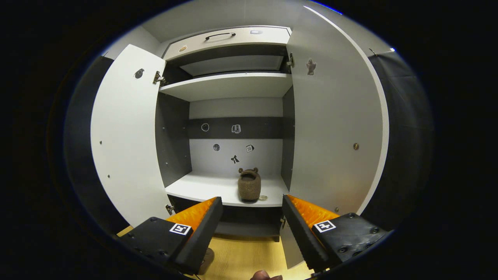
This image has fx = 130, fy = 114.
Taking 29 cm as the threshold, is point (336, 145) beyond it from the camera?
Nope.

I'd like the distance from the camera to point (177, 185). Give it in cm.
Around 44.0 cm.

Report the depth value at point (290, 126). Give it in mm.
Around 449 mm.

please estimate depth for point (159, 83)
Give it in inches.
Around 12.6 in.

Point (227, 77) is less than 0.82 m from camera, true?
Yep.

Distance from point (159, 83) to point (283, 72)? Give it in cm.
Around 50.6 cm.

